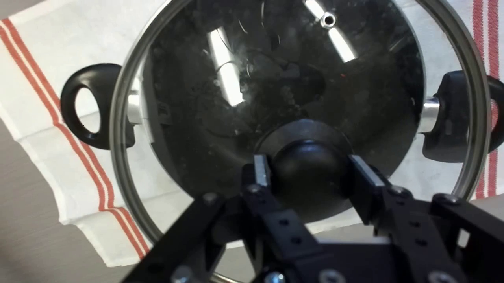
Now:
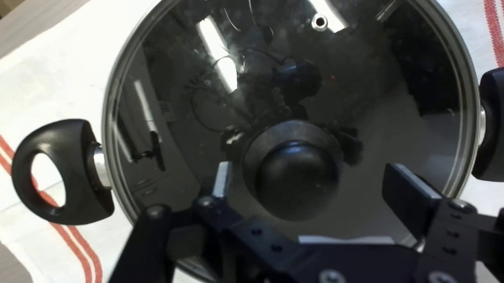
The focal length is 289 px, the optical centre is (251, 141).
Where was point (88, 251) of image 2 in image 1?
[103, 178]
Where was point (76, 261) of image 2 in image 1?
[93, 185]
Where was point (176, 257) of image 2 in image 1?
on the gripper
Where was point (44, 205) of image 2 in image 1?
[83, 130]
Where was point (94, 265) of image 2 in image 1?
[107, 190]
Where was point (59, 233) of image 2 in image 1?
[81, 159]
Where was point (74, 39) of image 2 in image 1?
out of view
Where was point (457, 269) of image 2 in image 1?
on the gripper
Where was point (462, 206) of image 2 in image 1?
on the gripper
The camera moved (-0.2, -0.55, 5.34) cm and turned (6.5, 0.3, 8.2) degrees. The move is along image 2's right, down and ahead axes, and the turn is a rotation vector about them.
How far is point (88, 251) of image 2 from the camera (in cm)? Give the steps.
Match in image 1: (103, 178)
Lens distortion: small
With the camera's turn undone = (103, 178) rotated by (-6.5, -0.3, -8.2) degrees = (107, 234)
Disparity in x = 107 - 88 = 19 px
Pixels from centre = 107 - 251 = -144 px
Depth = (focal length * move right - pixels from centre * move ahead) / disparity = (289 * (-0.2) - (-144) * 5.34) / 19 = (-57.8 - (-768.96)) / 19 = 711.16 / 19 = 37.4 cm
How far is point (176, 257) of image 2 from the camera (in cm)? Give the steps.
Match in image 1: it moves with the camera, so can't triangulate
Depth by eye: about 11.1 cm
